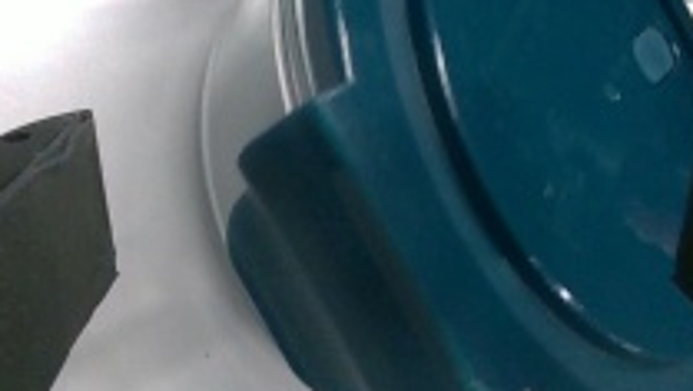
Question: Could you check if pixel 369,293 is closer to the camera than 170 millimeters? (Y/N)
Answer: Y

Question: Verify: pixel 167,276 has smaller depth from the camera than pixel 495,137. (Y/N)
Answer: N

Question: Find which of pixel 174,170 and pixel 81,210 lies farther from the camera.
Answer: Pixel 174,170

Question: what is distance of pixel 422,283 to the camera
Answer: About 98 millimeters

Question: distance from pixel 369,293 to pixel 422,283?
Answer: About 8 millimeters

